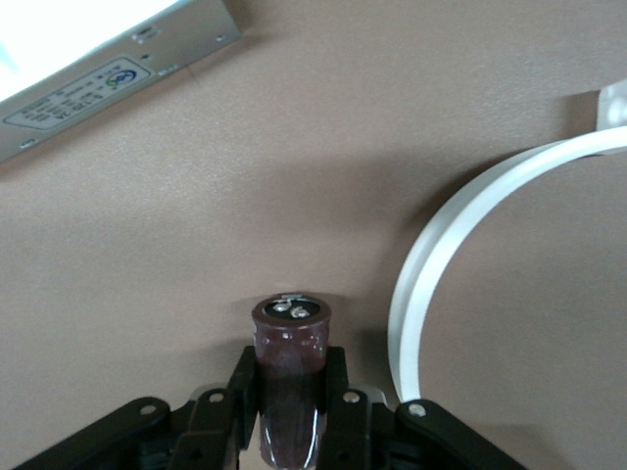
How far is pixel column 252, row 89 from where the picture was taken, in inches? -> The depth is 5.8in.
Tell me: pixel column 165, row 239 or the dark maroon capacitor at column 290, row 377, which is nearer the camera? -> the dark maroon capacitor at column 290, row 377
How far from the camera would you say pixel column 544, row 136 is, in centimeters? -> 15.0cm or so.
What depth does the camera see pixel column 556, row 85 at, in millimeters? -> The camera is 147mm from pixel column 556, row 85.
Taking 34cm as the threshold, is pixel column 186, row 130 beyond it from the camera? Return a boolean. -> False
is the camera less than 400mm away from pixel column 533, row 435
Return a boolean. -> True
